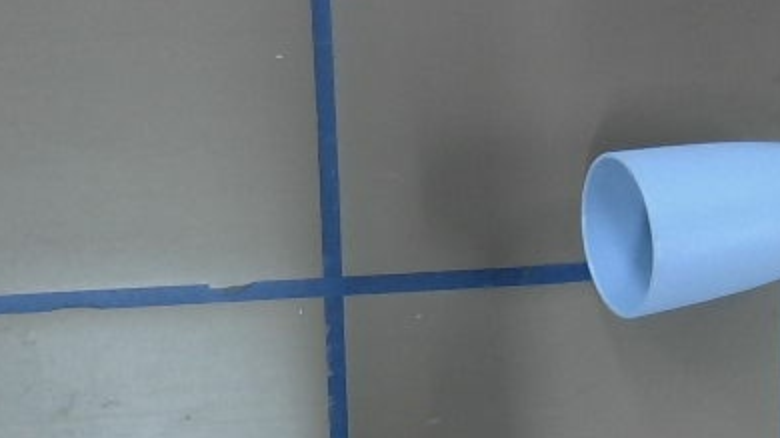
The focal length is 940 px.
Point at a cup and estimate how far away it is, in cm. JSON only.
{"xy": [697, 221], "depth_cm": 41.6}
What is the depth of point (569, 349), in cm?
49.6
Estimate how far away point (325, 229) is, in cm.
48.4
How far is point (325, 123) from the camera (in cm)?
47.7
